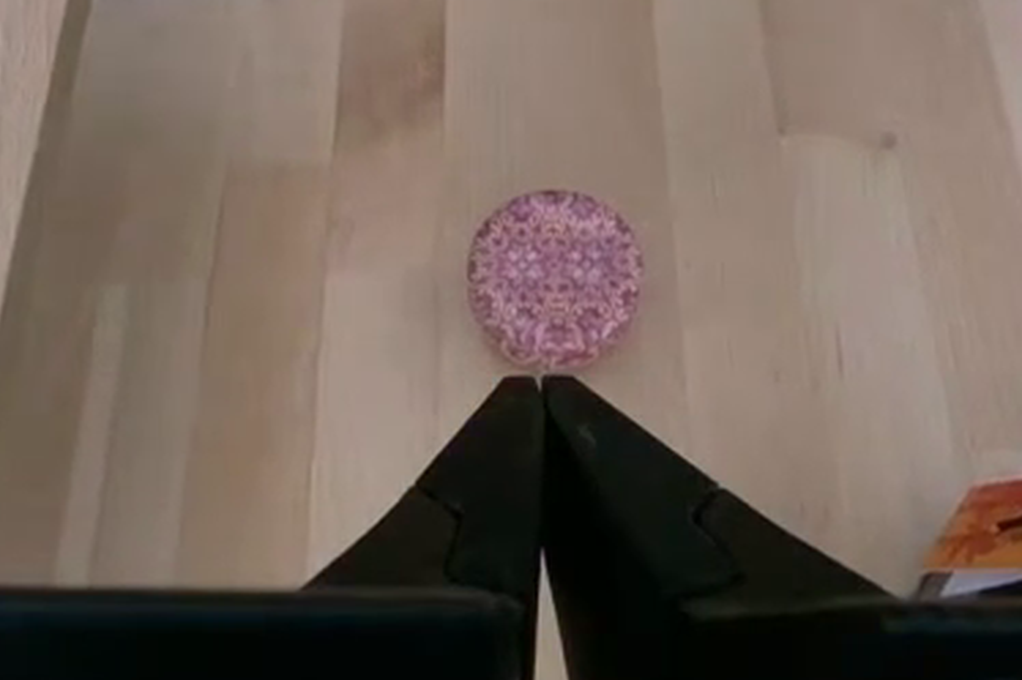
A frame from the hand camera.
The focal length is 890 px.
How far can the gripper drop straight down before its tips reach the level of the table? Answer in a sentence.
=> I'd estimate 224 millimetres.
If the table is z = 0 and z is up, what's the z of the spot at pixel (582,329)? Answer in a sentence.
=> Its height is 37 millimetres.
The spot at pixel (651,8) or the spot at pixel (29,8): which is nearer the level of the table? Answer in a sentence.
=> It's the spot at pixel (651,8).
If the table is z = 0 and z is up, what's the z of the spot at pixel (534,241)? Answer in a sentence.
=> Its height is 37 millimetres.
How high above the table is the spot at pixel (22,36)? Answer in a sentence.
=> It's 145 millimetres up.
